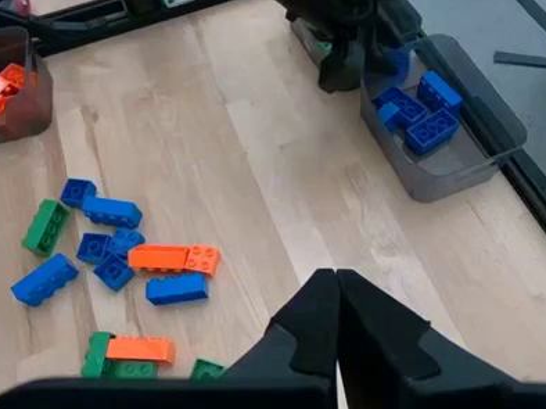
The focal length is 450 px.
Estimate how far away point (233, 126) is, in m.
0.634
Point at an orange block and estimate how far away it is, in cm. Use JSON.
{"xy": [129, 348], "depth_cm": 46.9}
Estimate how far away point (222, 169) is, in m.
0.602
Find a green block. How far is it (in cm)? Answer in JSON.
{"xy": [49, 219], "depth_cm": 54.5}
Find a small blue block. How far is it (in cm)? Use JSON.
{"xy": [185, 287], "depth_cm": 50.0}
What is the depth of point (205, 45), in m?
0.712
